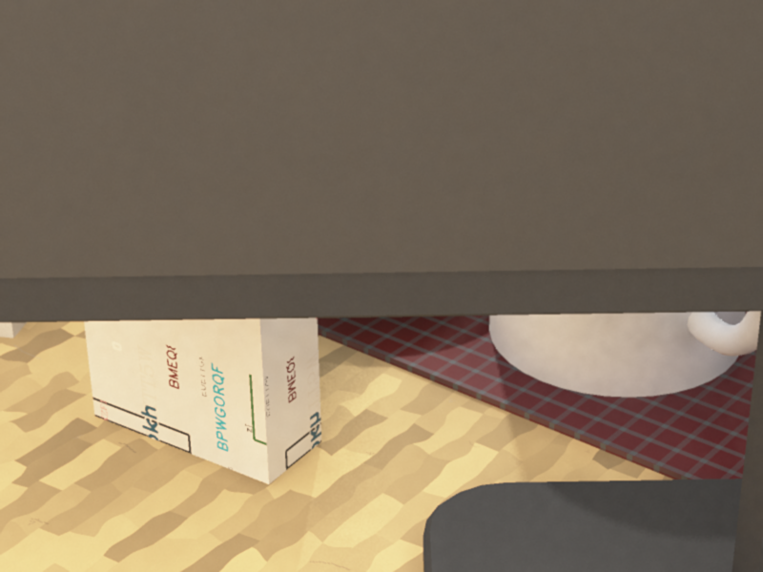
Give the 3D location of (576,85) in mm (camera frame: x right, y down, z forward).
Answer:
(40, -41, 336)

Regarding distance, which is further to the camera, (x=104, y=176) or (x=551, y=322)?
(x=551, y=322)

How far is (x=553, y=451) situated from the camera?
1.711 ft

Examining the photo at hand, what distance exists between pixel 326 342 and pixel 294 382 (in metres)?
0.081

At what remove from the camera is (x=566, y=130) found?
34.1 cm

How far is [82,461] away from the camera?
0.520 metres

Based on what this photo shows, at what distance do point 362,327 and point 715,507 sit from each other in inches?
6.30

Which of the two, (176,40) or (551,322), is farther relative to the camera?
(551,322)

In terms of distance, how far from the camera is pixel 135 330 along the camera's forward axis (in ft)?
1.679

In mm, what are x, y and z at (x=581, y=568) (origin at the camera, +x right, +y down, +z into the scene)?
(55, 78, 453)

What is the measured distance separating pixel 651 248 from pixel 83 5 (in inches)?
5.14

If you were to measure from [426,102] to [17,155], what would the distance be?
87 mm

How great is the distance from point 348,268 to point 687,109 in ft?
0.262

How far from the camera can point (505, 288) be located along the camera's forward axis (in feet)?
1.179

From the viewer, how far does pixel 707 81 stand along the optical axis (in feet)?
1.102

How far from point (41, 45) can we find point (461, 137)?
0.088 metres

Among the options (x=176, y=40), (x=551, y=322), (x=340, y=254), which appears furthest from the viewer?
(x=551, y=322)

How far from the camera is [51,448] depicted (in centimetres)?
52.7

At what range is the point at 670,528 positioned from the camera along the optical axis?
469 mm

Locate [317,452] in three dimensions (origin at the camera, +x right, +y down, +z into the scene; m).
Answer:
(-0.021, 0.053, 0.523)

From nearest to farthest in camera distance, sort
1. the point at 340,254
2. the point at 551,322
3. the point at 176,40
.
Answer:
the point at 176,40
the point at 340,254
the point at 551,322

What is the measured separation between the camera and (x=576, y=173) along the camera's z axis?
1.134 feet
